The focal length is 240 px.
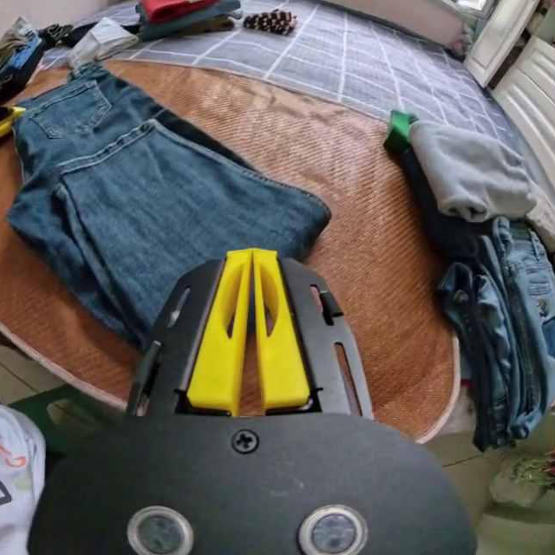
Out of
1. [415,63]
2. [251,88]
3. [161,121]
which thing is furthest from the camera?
[415,63]

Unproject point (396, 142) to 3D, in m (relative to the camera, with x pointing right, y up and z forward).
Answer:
(0.297, 0.323, 0.506)

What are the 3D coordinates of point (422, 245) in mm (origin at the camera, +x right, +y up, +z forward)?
(299, 61, 453)

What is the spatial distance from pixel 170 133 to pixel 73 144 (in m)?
0.207

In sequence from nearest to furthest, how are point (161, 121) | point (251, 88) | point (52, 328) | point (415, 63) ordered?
point (52, 328) < point (161, 121) < point (251, 88) < point (415, 63)

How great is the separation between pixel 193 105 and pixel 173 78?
165mm

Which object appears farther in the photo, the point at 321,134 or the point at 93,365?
the point at 321,134

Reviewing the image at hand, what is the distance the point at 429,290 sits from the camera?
421 mm

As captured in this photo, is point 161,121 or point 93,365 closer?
point 93,365

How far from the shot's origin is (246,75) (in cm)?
55.7

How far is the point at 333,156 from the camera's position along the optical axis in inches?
19.55

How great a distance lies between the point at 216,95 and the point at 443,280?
66.1cm

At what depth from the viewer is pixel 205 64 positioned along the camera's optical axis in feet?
1.795

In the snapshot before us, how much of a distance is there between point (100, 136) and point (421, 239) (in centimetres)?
69.4

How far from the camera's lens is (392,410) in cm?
33.5

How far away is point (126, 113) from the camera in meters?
0.391

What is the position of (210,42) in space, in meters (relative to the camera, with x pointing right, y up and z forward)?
(-0.230, 0.837, 0.608)

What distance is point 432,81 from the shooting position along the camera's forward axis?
0.858 m

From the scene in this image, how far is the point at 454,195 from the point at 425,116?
559 mm

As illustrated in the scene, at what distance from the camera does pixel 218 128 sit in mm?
461

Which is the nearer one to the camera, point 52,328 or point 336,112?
point 52,328

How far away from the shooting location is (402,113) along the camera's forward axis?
1.741 feet

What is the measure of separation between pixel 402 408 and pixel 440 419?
8.8cm
